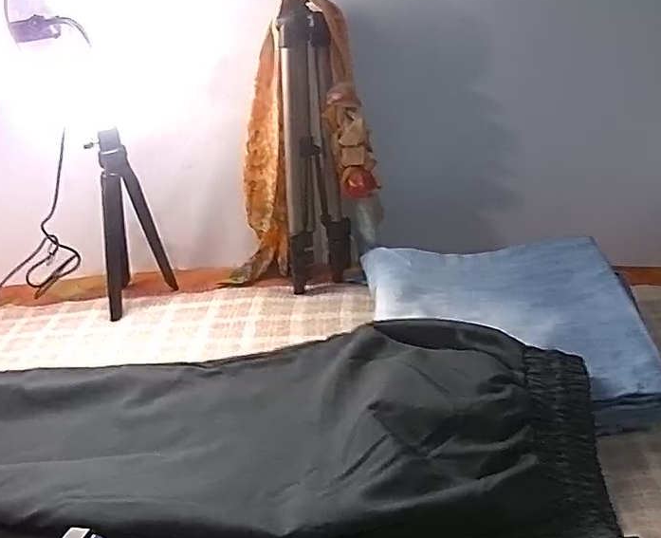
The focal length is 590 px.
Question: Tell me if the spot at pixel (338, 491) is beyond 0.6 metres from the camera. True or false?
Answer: False.

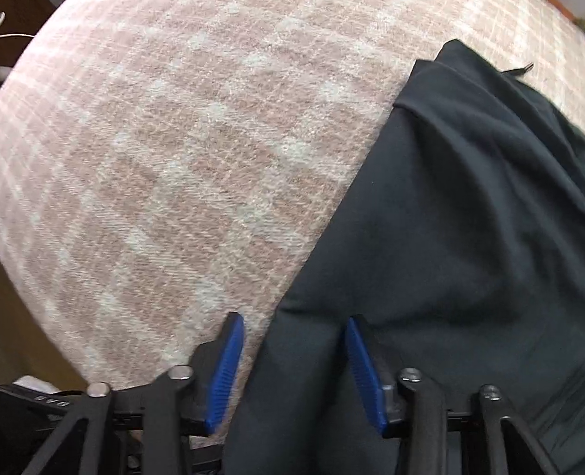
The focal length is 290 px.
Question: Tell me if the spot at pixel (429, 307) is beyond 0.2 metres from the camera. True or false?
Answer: False.

